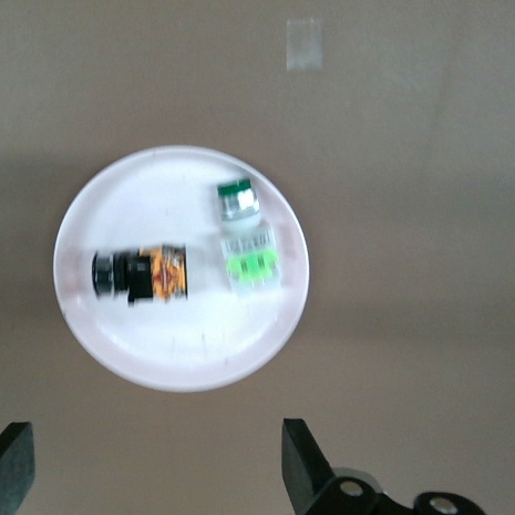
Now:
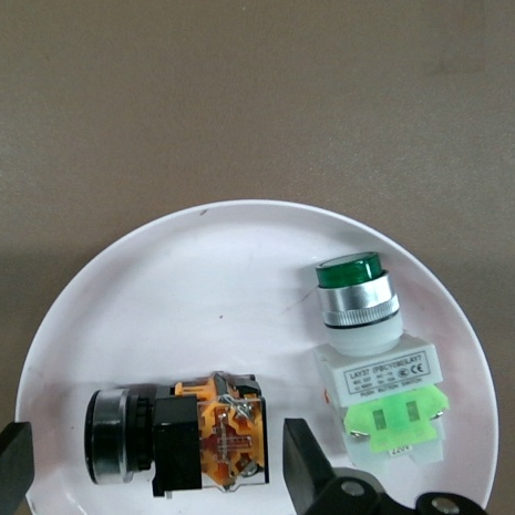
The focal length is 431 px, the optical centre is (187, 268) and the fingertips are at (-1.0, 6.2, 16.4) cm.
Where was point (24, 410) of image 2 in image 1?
[58, 263]
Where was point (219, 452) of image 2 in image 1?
[162, 283]
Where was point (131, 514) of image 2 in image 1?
[115, 316]
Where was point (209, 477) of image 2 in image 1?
[157, 295]
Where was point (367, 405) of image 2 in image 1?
[237, 260]
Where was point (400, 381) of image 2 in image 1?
[254, 248]
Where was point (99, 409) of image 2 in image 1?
[98, 262]
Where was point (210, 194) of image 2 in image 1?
[161, 139]
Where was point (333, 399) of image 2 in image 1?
[222, 257]
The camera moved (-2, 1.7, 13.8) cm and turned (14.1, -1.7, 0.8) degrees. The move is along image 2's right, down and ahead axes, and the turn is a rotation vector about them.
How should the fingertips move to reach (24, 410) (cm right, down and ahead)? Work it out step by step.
Same point in image 1: (58, 263)
Lens distortion: small
Without the rotation = (58, 263) rotated by (-14.1, 1.7, -0.8) degrees = (69, 372)
Parallax in x = 69 − 24 = 45 px
Pixels from centre = 69 − 187 = -118 px
Depth = (focal length × move right − pixels from centre × move ahead) / parallax = (431 × (-2) − (-118) × 13.8) / 45 = (-862 − (-1628.4)) / 45 = 766.4 / 45 = 17.0 cm
Right of the camera = (x − centre x) × depth / focal length = (24 − 187) × 17.0 / 431 = -6.4 cm
Down from the camera = (y − centre y) × depth / focal length = (410 − 268) × 17.0 / 431 = 5.6 cm
Offset = (right, down, depth) − fingertips = (-6.4, 5.6, 17.0) − (-1.0, 6.2, 16.4) = (-5.4, -0.6, 0.6) cm
If I closed now, would that point be between the fingertips? no
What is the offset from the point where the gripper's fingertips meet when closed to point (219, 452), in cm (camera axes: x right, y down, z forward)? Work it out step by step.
Same point in image 1: (162, 283)
Lens distortion: small
Without the rotation = (162, 283) rotated by (-14.1, 1.7, -0.8) degrees = (175, 393)
Parallax in y = 393 − 452 = -59 px
Pixels from centre = 393 − 268 = 125 px
Depth = (focal length × move down − pixels from centre × move ahead) / parallax = (431 × 1.7 − 125 × 13.8) / (-59) = (732.7 − 1725) / (-59) = -992.3 / (-59) = 16.8 cm
Right of the camera = (x − centre x) × depth / focal length = (219 − 187) × 16.8 / 431 = 1.2 cm
Down from the camera = (y − centre y) × depth / focal length = (452 − 268) × 16.8 / 431 = 7.2 cm
Offset = (right, down, depth) − fingertips = (1.2, 7.2, 16.8) − (-1.0, 6.2, 16.4) = (2.2, 1.0, 0.4) cm
If I closed now, would that point be between the fingertips? maybe
